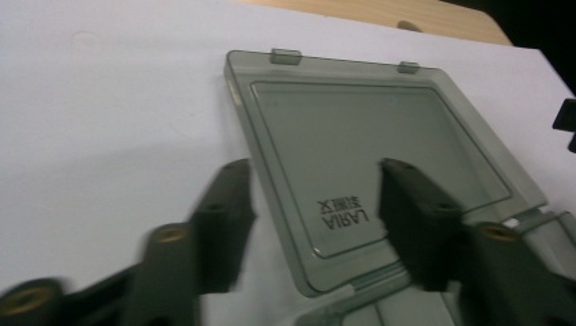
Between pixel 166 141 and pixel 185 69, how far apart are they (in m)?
0.049

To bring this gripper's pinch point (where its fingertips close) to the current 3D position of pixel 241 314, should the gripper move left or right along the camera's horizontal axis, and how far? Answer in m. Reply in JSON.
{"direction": "left", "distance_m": 0.030}

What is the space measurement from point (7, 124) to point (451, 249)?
167mm

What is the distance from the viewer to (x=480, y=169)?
0.241 metres

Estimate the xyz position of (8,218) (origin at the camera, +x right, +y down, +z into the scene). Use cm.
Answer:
(-10.2, 2.0, 10.7)

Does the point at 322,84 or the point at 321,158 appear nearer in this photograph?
the point at 321,158

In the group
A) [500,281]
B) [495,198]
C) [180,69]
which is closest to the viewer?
[500,281]

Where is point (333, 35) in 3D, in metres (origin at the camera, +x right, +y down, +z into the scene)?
(0.037, -0.105, 0.243)

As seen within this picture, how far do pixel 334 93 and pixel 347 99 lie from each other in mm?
10

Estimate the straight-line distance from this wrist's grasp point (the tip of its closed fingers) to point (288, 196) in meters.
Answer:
0.043

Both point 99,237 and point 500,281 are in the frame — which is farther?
point 99,237

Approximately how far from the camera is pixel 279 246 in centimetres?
14.1

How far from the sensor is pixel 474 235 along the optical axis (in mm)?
67

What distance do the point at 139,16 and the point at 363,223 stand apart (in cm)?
17.6

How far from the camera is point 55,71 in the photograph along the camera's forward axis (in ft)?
0.451

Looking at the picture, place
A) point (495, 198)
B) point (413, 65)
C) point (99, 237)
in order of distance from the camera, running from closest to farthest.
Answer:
point (99, 237)
point (495, 198)
point (413, 65)

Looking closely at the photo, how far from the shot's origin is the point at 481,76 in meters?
0.325

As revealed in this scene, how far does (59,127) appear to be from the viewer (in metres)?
0.128

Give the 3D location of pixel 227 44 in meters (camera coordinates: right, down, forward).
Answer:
(-0.039, -0.077, 0.190)

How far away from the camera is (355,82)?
224 mm

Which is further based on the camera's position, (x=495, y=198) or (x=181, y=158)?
(x=495, y=198)

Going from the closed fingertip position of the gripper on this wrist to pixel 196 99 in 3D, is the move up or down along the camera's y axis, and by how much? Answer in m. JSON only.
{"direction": "up", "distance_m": 0.042}

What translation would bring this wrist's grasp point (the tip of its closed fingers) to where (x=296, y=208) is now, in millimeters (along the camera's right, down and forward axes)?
(-5, 16, 39)

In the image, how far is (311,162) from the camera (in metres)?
0.173

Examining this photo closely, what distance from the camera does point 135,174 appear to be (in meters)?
0.132

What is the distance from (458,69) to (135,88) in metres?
0.309

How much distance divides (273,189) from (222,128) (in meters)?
0.045
